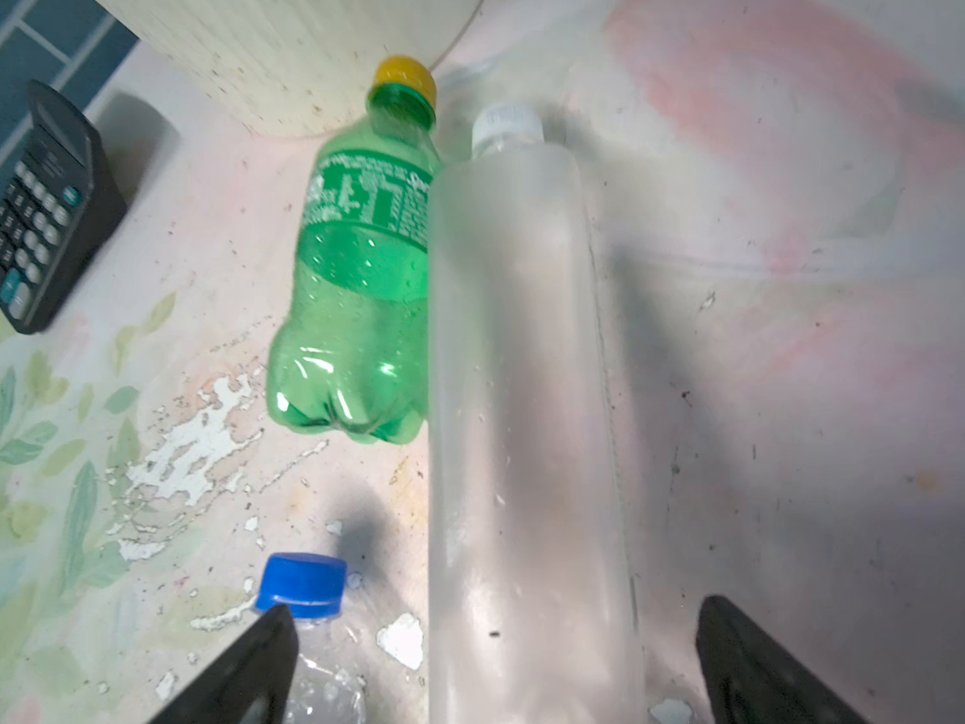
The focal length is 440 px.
Which would a tape measure from the camera show a smaller reading for, the black calculator or the green bottle at (x=346, y=378)?
=> the green bottle
If this photo were mirrored left-to-right, would the green bottle at (x=346, y=378) then appear to the right of the black calculator?
=> no
After rotating the image a quarter turn to the right, would the green bottle at (x=346, y=378) sit below or above the black calculator?
=> below
A graduated filter darkens the photo progressively toward its bottom edge. Which of the black calculator or the green bottle at (x=346, y=378) gets darkened more?
=> the green bottle
